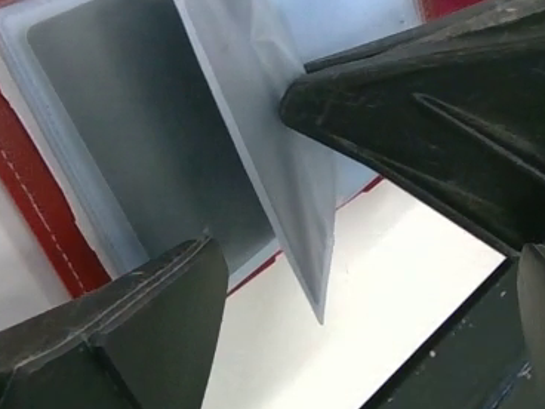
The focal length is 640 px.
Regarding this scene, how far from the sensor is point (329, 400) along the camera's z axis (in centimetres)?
25.0

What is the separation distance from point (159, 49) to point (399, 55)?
0.063 metres

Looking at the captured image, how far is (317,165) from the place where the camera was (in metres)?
0.202

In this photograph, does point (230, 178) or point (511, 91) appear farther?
point (230, 178)

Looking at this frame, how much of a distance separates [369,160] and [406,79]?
0.026 m

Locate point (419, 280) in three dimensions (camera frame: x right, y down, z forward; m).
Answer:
(0.064, 0.033, 0.273)

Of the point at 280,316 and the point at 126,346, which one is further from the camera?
the point at 280,316

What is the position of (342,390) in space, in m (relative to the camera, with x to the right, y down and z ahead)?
(0.028, 0.073, 0.254)

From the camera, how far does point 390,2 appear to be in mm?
217

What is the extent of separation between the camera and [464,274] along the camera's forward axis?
29.3 centimetres

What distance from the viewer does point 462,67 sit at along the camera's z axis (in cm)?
15.0

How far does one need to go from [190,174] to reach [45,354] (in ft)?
0.339

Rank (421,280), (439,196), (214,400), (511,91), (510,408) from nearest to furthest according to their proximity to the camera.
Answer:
(511,91)
(439,196)
(214,400)
(421,280)
(510,408)

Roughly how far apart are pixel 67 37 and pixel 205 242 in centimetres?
6.2

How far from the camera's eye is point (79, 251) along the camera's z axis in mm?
179

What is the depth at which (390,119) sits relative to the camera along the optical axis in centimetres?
16.2

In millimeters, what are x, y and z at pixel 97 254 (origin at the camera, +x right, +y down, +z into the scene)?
(-45, 13, 182)

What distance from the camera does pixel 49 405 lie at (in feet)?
0.266

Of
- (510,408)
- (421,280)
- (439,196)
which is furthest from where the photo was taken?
(510,408)

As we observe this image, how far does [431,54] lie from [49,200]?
3.98 inches

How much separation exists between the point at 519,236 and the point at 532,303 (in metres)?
0.044

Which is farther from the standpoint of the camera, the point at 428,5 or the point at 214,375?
the point at 428,5

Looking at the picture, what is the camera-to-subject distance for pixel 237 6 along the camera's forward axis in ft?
0.541
